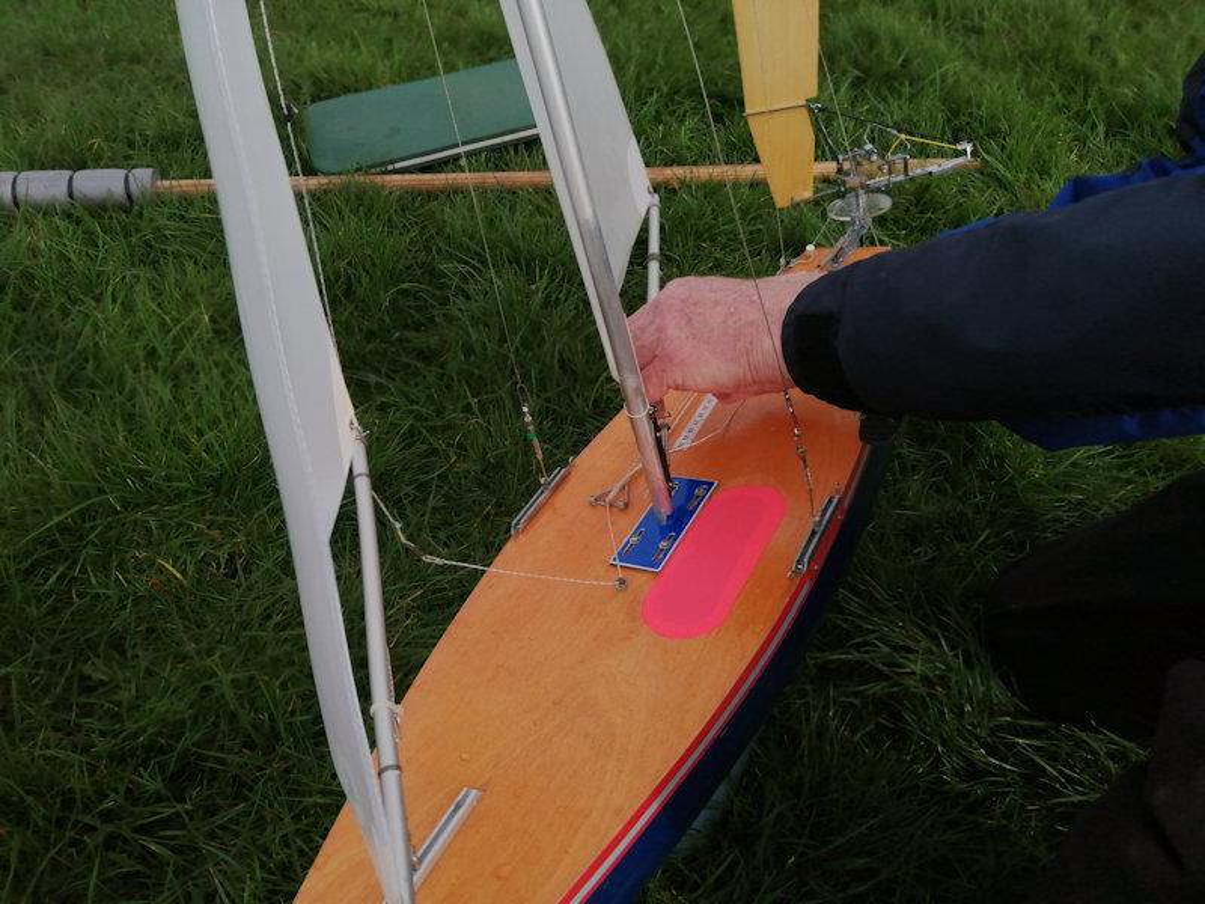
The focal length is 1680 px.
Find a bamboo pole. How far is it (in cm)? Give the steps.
Position in the image: (529, 178)
Edges: (155, 190), (969, 160)
Span in the image = √((969 - 155)² + (190 - 160)²) = 815 px
Real span ≈ 101.8 cm
Depth = focal length · real span / span in the image = 1680 · 101.8 / 815 = 209.8 cm
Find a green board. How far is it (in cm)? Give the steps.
Position in the image: (417, 119)
Edges: (306, 143), (526, 101)
Span in the image = √((526 - 306)² + (143 - 101)²) = 224 px
Real span ≈ 30.5 cm
Depth = focal length · real span / span in the image = 1680 · 30.5 / 224 = 228.8 cm
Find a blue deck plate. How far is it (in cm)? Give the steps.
Position in the image: (668, 534)
Edges: (625, 567), (707, 481)
Span in the image = √((707 - 625)² + (567 - 481)²) = 119 px
Real span ≈ 10.0 cm
Depth = focal length · real span / span in the image = 1680 · 10.0 / 119 = 141.2 cm
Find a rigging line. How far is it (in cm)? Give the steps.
Position in the image: (484, 568)
Edges: (381, 514), (622, 586)
Span in the image = √((622 - 381)² + (586 - 514)²) = 252 px
Real span ≈ 19.6 cm
Depth = focal length · real span / span in the image = 1680 · 19.6 / 252 = 130.7 cm
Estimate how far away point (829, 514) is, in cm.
138.8
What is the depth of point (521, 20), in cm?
121.9
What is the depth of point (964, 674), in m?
1.430
